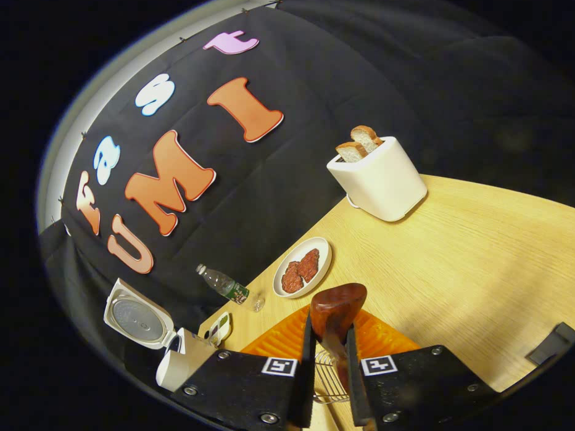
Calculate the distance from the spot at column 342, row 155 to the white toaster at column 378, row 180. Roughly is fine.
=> About 11 cm.
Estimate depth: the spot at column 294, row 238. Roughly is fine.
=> About 72 cm.
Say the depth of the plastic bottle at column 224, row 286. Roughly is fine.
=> About 47 cm.
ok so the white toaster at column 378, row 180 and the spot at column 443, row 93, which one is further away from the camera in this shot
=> The spot at column 443, row 93.
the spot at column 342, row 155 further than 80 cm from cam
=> No.
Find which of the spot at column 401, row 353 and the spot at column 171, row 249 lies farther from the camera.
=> The spot at column 171, row 249.
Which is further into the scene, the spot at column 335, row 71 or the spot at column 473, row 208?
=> The spot at column 335, row 71.
